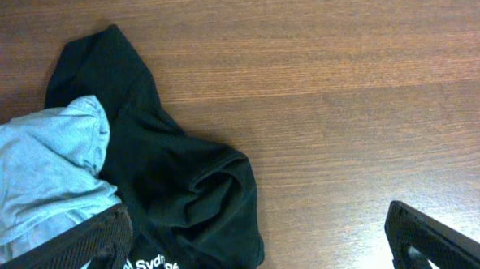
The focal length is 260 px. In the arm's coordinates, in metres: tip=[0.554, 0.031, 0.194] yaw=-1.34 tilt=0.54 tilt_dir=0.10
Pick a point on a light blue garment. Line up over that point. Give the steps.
Light blue garment: at (54, 194)
Spot straight below the gripper: (246, 169)
Error right in the picture ≈ -0.174 m
Error up in the picture ≈ -0.022 m
Picture right, in the arm's axes = (cos(yaw), sin(yaw)) = (cos(-1.34), sin(-1.34)) = (0.229, -0.973)
Picture up, in the arm's axes = (-sin(yaw), cos(yaw)) = (0.973, 0.229)
Move = error right × picture right + error up × picture up = -0.174 × (0.229, -0.973) + (-0.022) × (0.973, 0.229) = (-0.061, 0.164) m
Goal = tip + move = (0.554, 0.031) + (-0.061, 0.164) = (0.493, 0.195) m
Distance to move = √((-0.061)² + 0.164²) = 0.175 m
Already lined up (within 0.02 m)? 0.175 ≥ 0.02, so no
